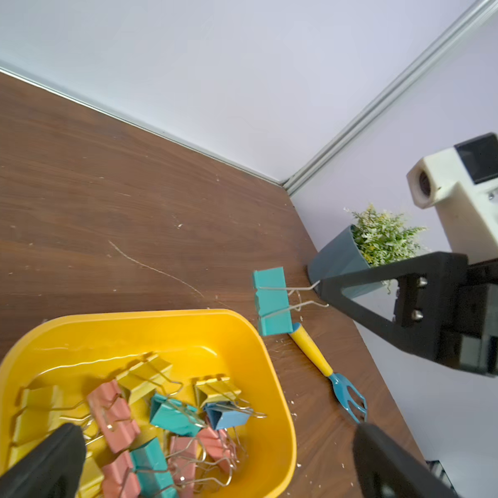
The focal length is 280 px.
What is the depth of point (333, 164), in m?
0.744
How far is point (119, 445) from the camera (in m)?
0.227
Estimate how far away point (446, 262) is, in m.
0.180
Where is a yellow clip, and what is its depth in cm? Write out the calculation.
Pixel: (143, 377)
Opposite edges: (123, 389), (171, 365)
Span in the image = √((171 - 123)² + (389 - 365)²) = 54 px
True span ≈ 5.0 cm
Depth = focal length × true span / span in the image = 280 × 5.0 / 54 = 25.9 cm
